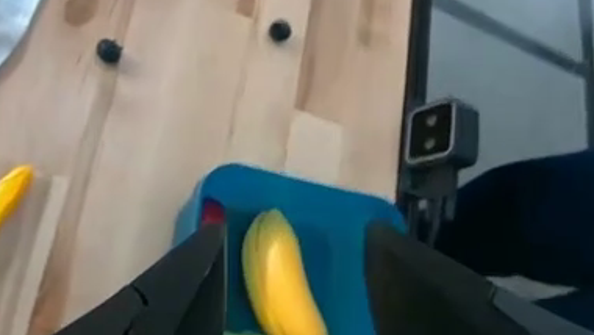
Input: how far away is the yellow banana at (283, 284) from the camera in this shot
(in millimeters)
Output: about 296 millimeters
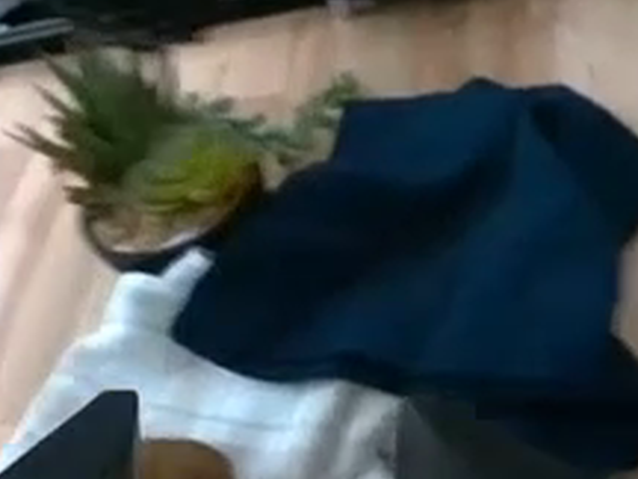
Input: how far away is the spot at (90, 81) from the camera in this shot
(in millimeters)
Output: about 495 millimeters
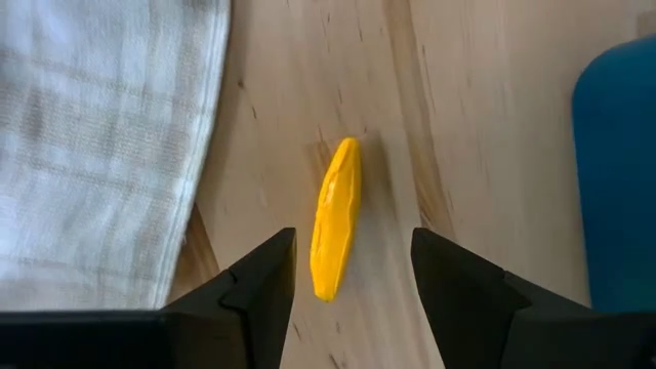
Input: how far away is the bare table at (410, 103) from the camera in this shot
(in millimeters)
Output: about 130 millimeters
